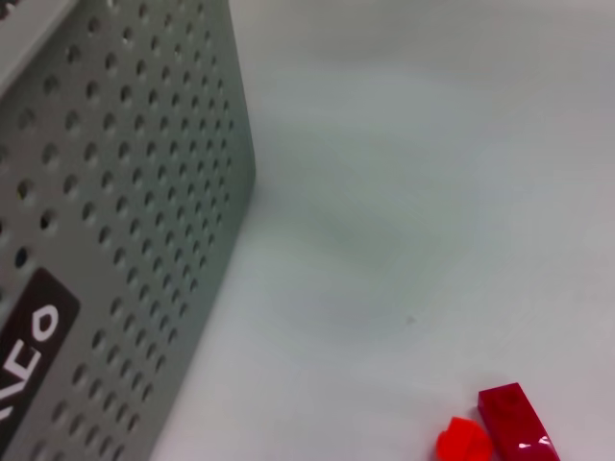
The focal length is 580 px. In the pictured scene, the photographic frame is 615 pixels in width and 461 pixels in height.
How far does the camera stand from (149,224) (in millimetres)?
172

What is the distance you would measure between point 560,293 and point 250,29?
0.769 feet

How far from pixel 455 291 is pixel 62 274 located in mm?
162

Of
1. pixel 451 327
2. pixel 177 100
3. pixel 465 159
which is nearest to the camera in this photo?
pixel 177 100

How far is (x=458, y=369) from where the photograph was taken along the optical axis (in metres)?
0.23

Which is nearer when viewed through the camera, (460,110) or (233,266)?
(233,266)

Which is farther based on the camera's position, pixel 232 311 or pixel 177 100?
pixel 232 311

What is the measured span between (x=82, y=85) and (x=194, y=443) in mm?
141

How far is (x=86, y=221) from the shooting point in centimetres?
14.2

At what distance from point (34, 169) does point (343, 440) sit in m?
0.15

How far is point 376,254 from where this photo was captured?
0.26 meters

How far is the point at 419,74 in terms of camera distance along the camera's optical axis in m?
0.32

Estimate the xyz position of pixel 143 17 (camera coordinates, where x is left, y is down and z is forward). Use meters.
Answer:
(0.041, -0.056, 0.154)

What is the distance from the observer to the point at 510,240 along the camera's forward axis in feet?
0.84

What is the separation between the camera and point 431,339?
23.4 centimetres

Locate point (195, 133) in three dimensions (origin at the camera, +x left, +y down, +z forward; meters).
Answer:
(0.035, -0.034, 0.194)

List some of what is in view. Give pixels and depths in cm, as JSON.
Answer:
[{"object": "dark red block", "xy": [519, 423], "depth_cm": 20.1}, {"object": "small red block", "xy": [463, 445], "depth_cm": 19.8}]

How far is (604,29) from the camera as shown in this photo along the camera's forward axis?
0.33 metres
